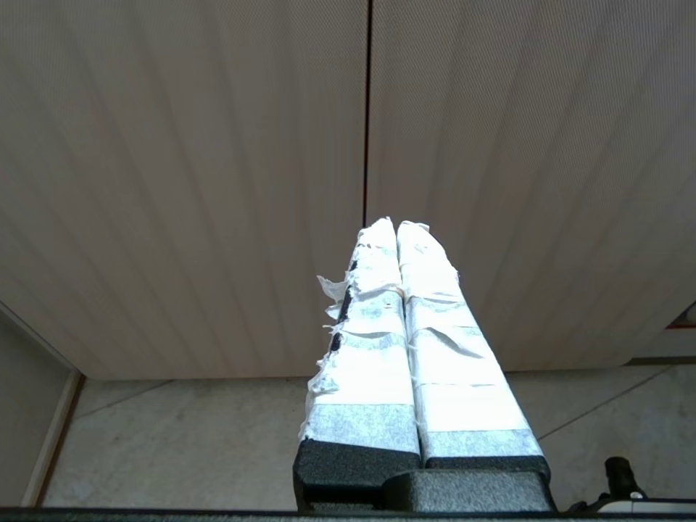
Nearer to camera: pixel column 134, row 222, or pixel column 632, row 291? Answer in JSON.
Answer:
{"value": "pixel column 134, row 222"}
Nearer to camera: the ribbed cabinet doors at column 181, row 180, or pixel column 657, row 48? Answer in JSON.
Answer:
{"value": "pixel column 657, row 48"}
Nearer to camera: pixel column 48, row 501, or pixel column 337, row 271? Answer in JSON.
Answer:
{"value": "pixel column 337, row 271"}
Nearer to camera: pixel column 592, row 173, or pixel column 172, row 419? Answer in JSON.
Answer:
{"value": "pixel column 592, row 173"}
Checking: how far is pixel column 592, row 173 from the ribbed cabinet doors at column 181, row 180 in millimeters? Answer in JSON.
Answer:
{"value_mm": 348}
Measure the straight-line distance from pixel column 172, row 419 to pixel column 632, row 291. (in millimeters) Answer in JSON.
Answer:
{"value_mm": 684}
